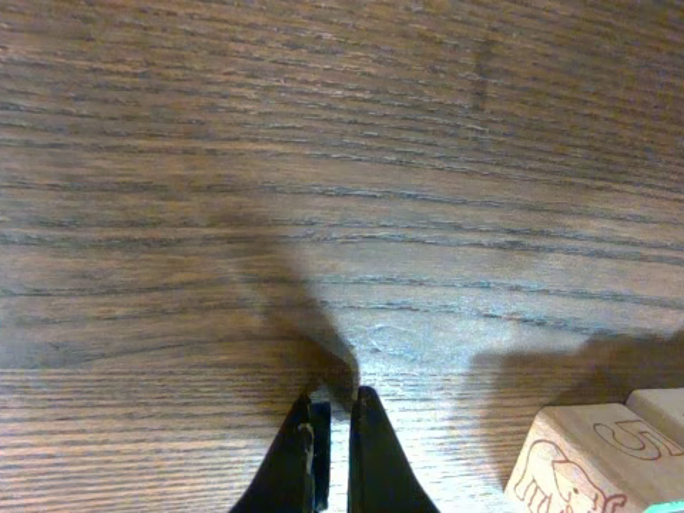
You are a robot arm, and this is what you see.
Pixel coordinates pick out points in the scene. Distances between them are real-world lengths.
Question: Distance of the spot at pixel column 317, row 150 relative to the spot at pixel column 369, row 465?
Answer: It comes to 5.0 cm.

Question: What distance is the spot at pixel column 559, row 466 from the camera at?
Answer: The spot at pixel column 559, row 466 sits about 11.1 cm away.

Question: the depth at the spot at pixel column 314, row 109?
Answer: 7.5 cm, roughly.

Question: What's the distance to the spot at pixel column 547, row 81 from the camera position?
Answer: Somewhere near 8.7 cm.

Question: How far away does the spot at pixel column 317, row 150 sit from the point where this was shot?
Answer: About 7.7 cm from the camera.

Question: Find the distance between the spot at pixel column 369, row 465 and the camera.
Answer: It's about 7.0 cm away.

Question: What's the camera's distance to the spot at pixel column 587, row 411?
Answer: Looks like 12.2 cm.

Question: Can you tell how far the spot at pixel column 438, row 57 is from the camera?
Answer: I'd estimate 7.8 cm.

